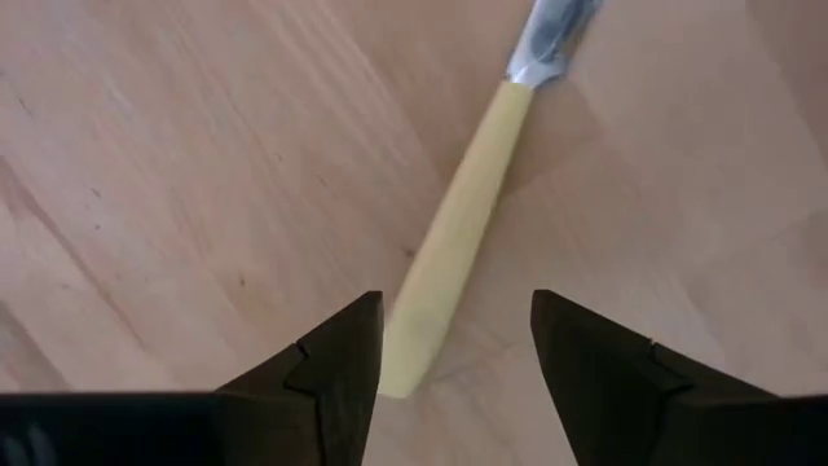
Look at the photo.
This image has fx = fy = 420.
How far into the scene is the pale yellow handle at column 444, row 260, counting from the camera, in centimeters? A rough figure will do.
The depth is 14 centimeters.
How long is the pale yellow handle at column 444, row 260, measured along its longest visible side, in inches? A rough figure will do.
Looks like 4 inches.
